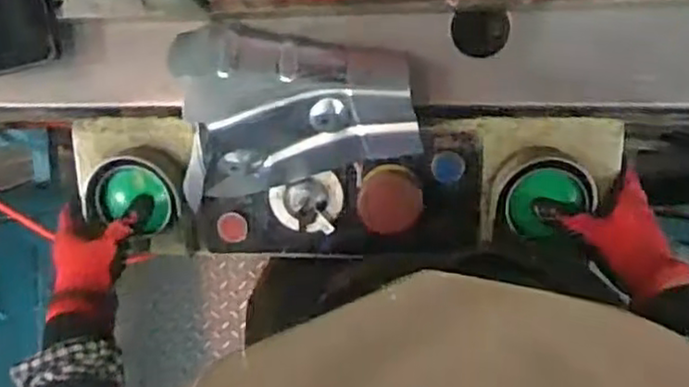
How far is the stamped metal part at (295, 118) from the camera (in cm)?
59.9
